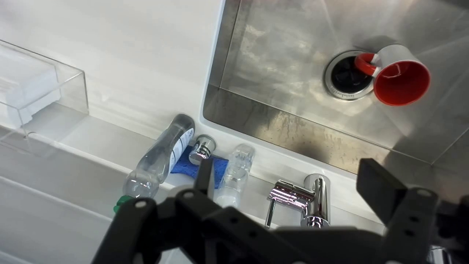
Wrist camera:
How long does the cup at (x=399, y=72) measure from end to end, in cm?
Maybe 11.8 centimeters.
